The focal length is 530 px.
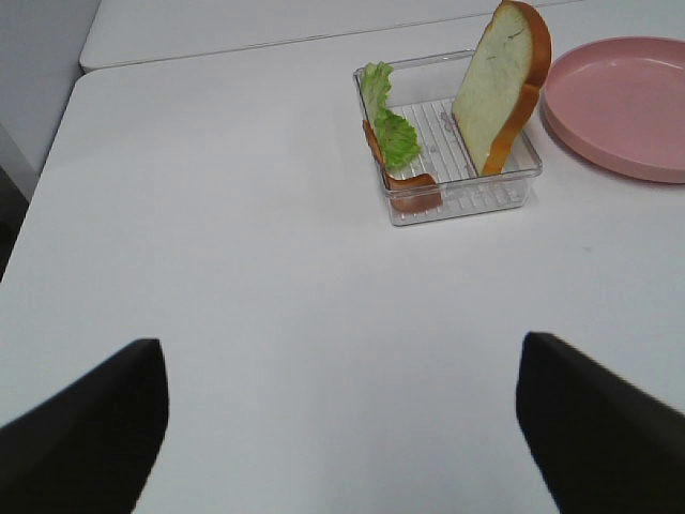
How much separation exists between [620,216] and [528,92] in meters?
0.137

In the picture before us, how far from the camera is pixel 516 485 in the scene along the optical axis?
0.328 meters

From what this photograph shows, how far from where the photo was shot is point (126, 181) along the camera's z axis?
1.775ft

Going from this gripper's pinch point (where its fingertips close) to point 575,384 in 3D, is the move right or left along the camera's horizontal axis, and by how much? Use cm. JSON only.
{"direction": "right", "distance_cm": 4.2}

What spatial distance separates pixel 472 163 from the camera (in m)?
0.517

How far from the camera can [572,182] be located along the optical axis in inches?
19.31

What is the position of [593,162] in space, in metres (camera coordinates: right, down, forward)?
(0.234, -0.066, 0.493)

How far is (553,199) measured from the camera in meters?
0.479

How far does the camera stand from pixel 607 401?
0.087 metres

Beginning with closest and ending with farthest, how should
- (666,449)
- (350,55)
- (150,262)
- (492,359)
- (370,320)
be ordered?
1. (666,449)
2. (492,359)
3. (370,320)
4. (150,262)
5. (350,55)

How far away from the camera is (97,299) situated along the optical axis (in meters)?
0.447

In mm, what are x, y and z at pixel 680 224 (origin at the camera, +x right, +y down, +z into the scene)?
(286, -8, 449)

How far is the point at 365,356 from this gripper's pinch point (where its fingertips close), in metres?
0.279

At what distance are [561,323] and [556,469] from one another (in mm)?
319

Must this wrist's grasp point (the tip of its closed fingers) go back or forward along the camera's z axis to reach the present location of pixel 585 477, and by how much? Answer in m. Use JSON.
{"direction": "back", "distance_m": 0.027}

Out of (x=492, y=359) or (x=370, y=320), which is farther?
(x=370, y=320)

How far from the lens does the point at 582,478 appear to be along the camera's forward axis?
94 mm

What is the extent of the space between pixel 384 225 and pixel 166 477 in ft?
0.851

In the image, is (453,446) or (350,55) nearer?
(453,446)

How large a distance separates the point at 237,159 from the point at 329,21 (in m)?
0.283

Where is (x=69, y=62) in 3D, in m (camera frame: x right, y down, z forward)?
(-0.345, -0.217, 0.678)

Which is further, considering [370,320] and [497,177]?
[497,177]

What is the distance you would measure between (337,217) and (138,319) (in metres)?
0.190

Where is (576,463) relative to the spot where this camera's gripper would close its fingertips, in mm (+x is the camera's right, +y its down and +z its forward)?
(43, 10, -24)

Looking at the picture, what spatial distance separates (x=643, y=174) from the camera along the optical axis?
1.543 feet

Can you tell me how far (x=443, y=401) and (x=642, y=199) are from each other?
0.265 metres

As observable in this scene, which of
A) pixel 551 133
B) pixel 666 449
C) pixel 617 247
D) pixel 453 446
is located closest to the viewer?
pixel 666 449
